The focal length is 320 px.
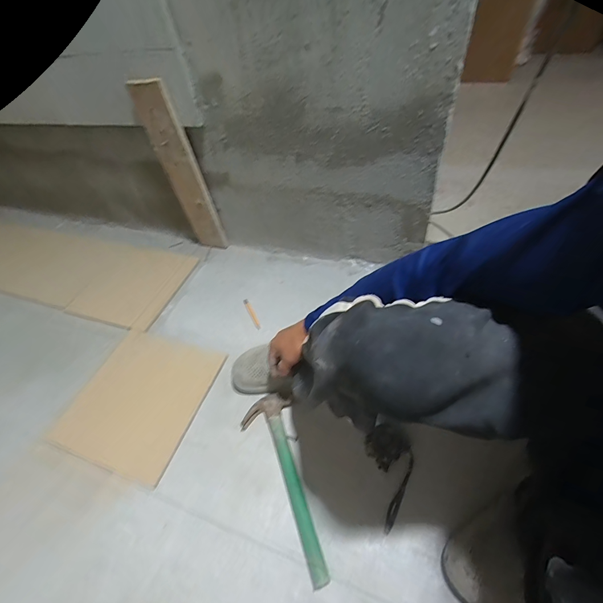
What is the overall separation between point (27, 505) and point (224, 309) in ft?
1.837

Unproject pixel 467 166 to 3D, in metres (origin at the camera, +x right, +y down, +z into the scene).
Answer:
(0.583, -0.477, 1.125)

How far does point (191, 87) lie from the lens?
2.321ft

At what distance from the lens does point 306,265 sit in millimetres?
963

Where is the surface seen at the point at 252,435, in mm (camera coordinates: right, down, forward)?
(-101, 274, 653)

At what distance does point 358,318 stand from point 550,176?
0.985 metres

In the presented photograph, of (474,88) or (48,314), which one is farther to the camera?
(474,88)

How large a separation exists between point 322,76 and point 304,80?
0.130 feet

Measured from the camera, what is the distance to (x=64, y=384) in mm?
784

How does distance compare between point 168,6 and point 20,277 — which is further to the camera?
point 20,277

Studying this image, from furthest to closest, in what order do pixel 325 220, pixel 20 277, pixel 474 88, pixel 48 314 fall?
pixel 474 88 → pixel 20 277 → pixel 48 314 → pixel 325 220

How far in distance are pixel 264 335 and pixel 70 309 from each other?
644 millimetres

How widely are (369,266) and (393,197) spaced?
224 millimetres

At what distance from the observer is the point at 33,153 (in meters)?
1.023

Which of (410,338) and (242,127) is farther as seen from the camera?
(242,127)

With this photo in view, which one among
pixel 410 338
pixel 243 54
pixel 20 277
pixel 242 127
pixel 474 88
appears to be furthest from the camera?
pixel 474 88

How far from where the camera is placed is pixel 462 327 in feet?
0.894

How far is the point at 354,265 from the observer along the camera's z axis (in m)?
0.919

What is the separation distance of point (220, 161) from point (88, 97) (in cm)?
34.8

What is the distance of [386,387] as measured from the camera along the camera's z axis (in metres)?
0.261

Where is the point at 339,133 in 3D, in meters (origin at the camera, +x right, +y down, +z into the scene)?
(0.081, -0.352, 0.670)

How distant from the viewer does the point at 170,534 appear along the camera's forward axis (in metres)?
0.559

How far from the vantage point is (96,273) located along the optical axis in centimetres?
107.6
